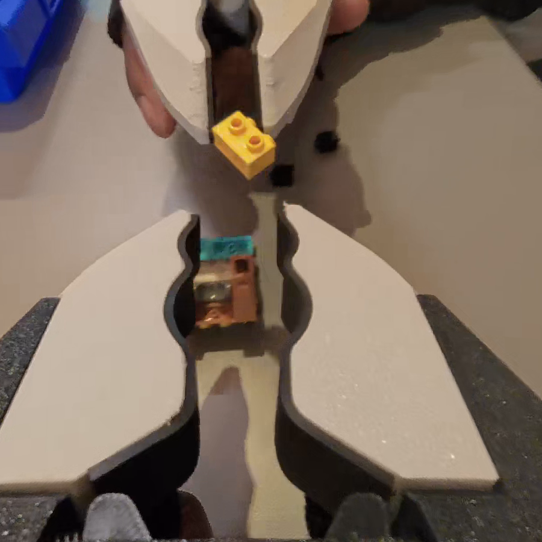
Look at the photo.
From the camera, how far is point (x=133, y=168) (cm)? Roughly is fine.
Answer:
26 cm.
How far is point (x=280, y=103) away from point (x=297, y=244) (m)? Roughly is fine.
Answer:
0.05 m.
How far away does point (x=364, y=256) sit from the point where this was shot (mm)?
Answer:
107 mm.
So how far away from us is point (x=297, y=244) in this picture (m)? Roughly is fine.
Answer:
0.11 m.
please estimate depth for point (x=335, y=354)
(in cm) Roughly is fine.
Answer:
8 cm.
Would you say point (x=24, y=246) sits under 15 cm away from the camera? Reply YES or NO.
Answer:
NO.
